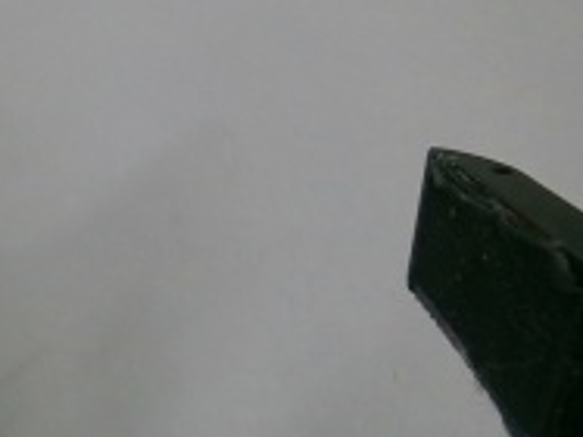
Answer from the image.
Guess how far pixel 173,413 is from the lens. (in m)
around 0.15 m

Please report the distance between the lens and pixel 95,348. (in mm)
around 152 mm

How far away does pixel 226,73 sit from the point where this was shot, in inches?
around 8 in

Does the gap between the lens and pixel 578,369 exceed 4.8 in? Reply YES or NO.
NO

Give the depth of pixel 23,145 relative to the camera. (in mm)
around 168 mm

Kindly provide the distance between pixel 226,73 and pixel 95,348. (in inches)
around 4 in

